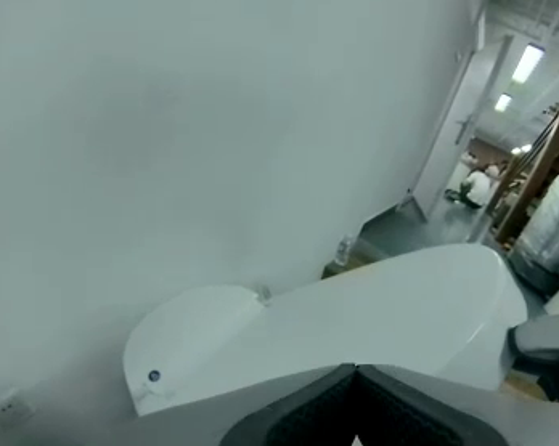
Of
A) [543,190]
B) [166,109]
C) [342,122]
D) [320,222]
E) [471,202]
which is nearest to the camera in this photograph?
[166,109]

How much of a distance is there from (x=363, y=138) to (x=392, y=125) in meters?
0.302

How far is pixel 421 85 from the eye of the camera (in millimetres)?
1130

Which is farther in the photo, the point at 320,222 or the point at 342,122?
the point at 320,222

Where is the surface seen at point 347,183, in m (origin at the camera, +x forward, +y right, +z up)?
(1.035, 0.292, 0.177)

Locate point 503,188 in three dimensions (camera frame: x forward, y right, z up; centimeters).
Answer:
(302.5, 373.9, 71.1)

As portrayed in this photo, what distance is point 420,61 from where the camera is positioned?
3.166 ft

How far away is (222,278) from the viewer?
68.5 centimetres

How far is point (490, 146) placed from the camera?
400.4 centimetres

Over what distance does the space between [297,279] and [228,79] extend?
866mm

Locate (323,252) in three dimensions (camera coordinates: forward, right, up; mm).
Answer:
(1186, 214, -147)

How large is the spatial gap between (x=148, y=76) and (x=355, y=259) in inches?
52.77

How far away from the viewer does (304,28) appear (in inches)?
18.62

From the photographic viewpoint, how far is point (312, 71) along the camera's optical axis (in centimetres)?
56.5

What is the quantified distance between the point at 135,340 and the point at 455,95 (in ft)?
10.041

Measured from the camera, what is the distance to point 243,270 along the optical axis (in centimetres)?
74.6

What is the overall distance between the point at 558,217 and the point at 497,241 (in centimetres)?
111.4

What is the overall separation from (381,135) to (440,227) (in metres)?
1.583

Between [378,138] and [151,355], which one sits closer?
[151,355]

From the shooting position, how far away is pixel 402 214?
2.101 metres

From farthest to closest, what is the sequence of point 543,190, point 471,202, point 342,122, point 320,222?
point 471,202, point 543,190, point 320,222, point 342,122

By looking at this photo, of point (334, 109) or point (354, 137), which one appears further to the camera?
point (354, 137)

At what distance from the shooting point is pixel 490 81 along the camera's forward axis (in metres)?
1.492
